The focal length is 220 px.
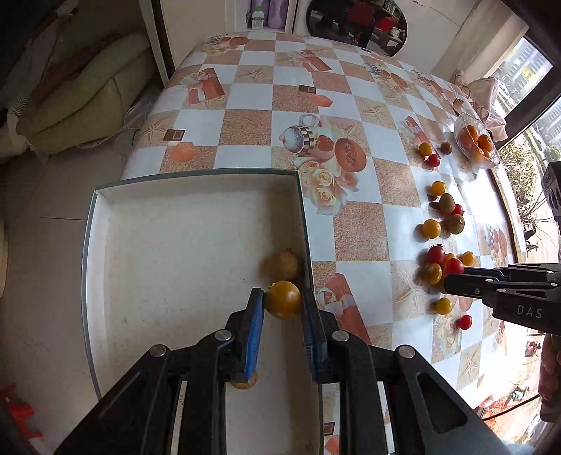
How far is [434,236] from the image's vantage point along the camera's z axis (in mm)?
211

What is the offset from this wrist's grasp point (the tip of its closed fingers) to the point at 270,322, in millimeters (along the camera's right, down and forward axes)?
(-11, 38, 49)

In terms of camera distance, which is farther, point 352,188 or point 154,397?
point 352,188

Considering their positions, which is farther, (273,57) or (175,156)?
(273,57)

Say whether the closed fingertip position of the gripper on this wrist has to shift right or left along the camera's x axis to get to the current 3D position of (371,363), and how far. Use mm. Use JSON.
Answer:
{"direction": "right", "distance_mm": 31}

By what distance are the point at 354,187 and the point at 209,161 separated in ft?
0.541

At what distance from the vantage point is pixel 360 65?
318mm

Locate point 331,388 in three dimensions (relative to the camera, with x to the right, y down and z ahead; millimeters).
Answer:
(48, 147, 171)

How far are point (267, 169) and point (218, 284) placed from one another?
10.9 centimetres

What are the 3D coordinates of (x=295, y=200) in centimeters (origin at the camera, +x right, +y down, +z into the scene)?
(1.2, -3.5, 19.5)

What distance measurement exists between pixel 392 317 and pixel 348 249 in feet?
0.291

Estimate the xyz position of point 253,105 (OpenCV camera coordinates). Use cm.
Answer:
(-3.9, -18.0, 25.1)

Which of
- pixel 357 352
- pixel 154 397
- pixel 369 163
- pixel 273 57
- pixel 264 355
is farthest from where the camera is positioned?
pixel 273 57

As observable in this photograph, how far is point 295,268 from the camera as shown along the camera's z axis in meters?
0.173

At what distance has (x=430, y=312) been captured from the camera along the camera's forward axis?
200 mm

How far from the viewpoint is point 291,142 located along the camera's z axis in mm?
238

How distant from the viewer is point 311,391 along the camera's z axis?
16.5cm

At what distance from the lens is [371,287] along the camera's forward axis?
0.202 meters

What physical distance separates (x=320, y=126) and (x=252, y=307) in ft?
0.788

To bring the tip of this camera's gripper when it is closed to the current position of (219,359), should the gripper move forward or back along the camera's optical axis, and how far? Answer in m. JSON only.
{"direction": "back", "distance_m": 0.063}

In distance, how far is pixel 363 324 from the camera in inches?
7.53

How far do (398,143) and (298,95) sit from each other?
16.1 cm

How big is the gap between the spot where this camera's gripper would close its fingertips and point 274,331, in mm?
67

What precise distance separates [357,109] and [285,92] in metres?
0.111

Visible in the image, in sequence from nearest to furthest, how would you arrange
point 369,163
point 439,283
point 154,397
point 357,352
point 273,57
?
point 154,397, point 357,352, point 439,283, point 369,163, point 273,57

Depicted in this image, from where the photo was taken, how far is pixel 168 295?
0.565 feet

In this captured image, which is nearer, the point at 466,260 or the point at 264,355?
the point at 264,355
